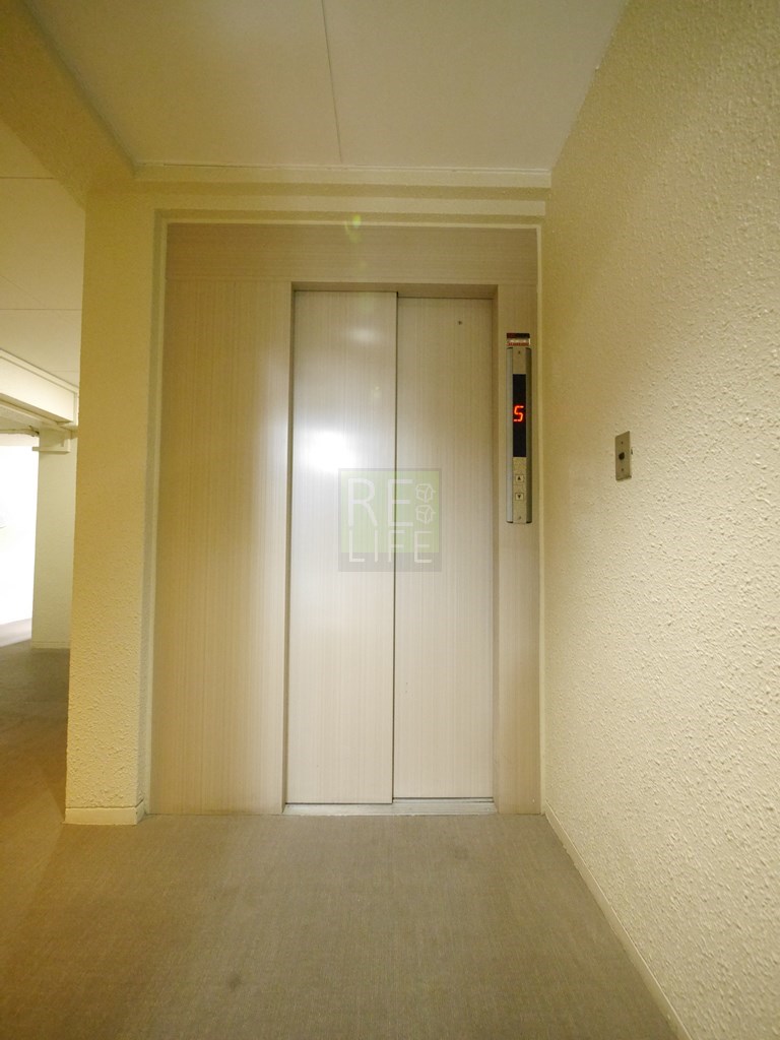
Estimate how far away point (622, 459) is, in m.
1.09
